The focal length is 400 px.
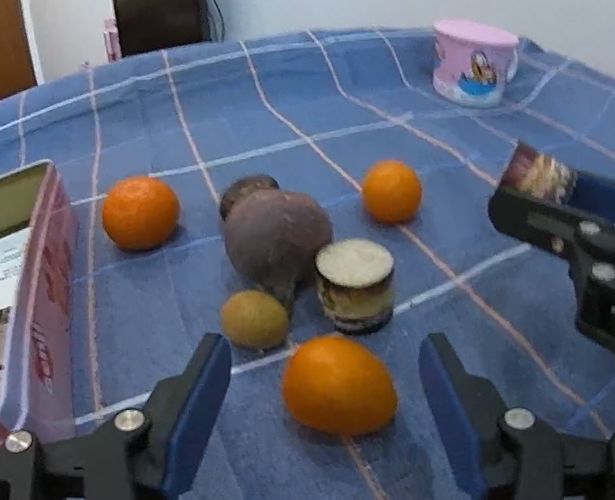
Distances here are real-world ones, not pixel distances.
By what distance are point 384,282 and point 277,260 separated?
4.5 cm

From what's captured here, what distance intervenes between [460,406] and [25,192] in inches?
11.07

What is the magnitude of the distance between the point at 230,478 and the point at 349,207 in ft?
0.56

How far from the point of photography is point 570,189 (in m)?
0.13

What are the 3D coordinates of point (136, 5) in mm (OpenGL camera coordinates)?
(-833, 1161, -1528)

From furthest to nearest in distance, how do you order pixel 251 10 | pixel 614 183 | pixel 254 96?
1. pixel 251 10
2. pixel 254 96
3. pixel 614 183

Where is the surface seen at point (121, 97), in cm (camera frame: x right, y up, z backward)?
(-19.5, 15.7, -36.3)

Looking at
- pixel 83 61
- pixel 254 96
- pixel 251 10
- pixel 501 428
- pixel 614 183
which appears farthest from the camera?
pixel 83 61

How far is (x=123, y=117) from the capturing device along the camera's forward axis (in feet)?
1.18

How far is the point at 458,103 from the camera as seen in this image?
1.307 ft

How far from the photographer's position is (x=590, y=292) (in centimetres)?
8.2

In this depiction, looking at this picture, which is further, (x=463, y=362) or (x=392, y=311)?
(x=392, y=311)

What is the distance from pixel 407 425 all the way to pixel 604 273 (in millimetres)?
87

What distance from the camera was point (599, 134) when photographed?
1.038 ft

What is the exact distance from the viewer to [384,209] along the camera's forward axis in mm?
218

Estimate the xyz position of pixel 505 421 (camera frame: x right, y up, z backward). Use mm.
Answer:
(40, -35, -69)

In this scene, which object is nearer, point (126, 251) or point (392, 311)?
point (392, 311)

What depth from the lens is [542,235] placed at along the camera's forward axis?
0.391 feet

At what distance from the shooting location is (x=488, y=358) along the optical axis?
0.15 meters

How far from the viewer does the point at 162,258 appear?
0.21 m

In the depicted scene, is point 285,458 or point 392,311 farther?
point 392,311

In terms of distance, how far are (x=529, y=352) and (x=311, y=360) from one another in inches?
3.91

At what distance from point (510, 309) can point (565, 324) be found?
1.18 inches
